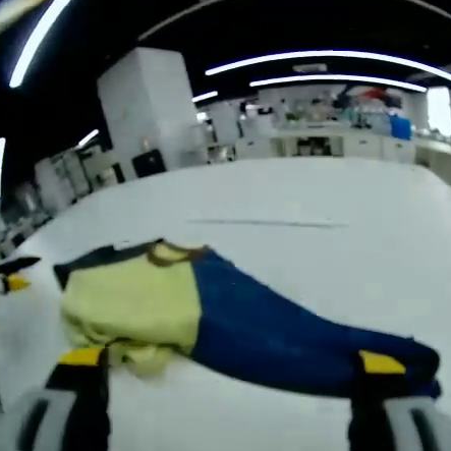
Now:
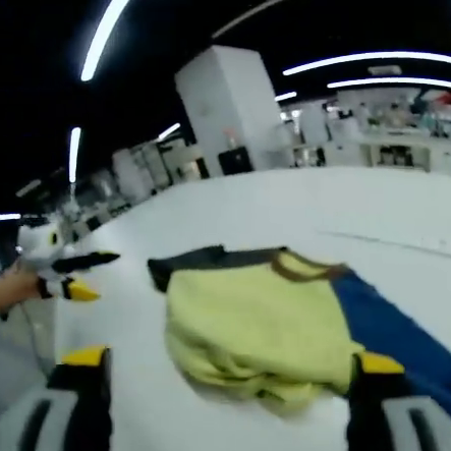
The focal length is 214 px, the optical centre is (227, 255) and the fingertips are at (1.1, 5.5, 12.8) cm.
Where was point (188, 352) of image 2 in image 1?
[71, 331]
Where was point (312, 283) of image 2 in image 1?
[175, 266]
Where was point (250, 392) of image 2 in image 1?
[118, 359]
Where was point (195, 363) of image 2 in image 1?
[75, 338]
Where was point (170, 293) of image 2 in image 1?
[65, 289]
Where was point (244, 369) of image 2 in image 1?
[104, 336]
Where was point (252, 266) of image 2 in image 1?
[132, 258]
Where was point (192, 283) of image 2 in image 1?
[83, 279]
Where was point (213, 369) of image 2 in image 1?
[85, 340]
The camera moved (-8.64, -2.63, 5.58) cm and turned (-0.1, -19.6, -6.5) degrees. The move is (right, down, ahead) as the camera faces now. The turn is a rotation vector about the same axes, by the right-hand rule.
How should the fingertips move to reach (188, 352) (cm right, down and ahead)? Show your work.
Match in image 1: (71, 331)
Lens distortion: too large to triangulate
Depth by eye ≈ 21.0 cm
Right of the camera ≈ -4.2 cm
Down from the camera ≈ 10.4 cm
From the fingertips = (right, down, depth) - fingertips = (-4.2, 10.4, 21.0) - (1.1, 5.5, 12.8) = (-5.3, 4.9, 8.2) cm
Between the fingers? no
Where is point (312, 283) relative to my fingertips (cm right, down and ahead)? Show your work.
Match in image 1: (175, 266)
Lens distortion: too large to triangulate
Depth by eye ≈ 28.5 cm
Right of the camera ≈ 11.9 cm
Down from the camera ≈ 4.0 cm
From the fingertips = (right, down, depth) - fingertips = (11.9, 4.0, 28.5) - (1.1, 5.5, 12.8) = (10.8, -1.5, 15.7) cm
Between the fingers? no
